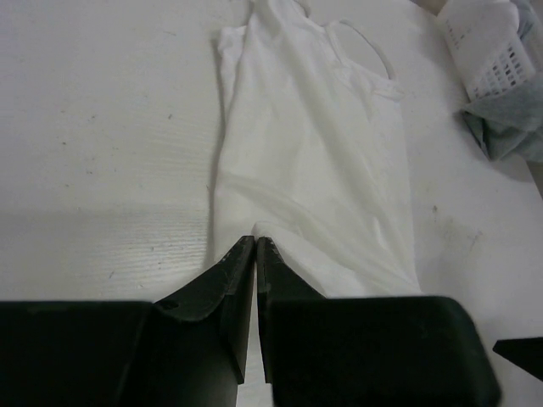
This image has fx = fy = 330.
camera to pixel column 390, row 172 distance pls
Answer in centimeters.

The camera is 39cm from pixel column 390, row 172.

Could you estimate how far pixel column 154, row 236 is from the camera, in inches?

Somewhere near 9in.

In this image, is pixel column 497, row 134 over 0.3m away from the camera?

Yes

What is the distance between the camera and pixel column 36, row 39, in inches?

It's roughly 9in from the lens.

